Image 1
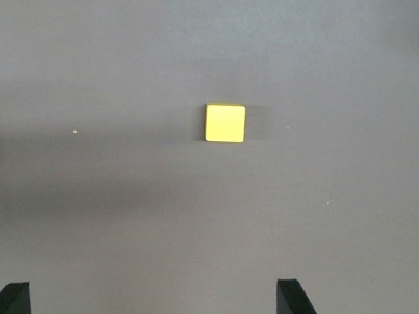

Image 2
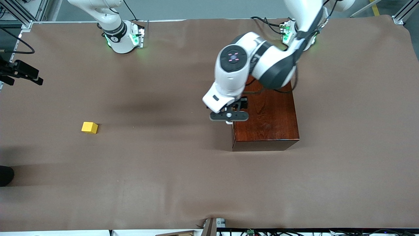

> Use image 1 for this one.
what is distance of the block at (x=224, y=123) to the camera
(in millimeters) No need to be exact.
Somewhere near 561 mm.
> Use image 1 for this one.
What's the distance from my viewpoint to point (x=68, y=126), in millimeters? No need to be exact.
Point (x=68, y=126) sits about 603 mm away.
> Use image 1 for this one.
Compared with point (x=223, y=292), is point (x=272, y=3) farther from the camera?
no
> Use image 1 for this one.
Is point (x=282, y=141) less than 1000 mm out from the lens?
yes
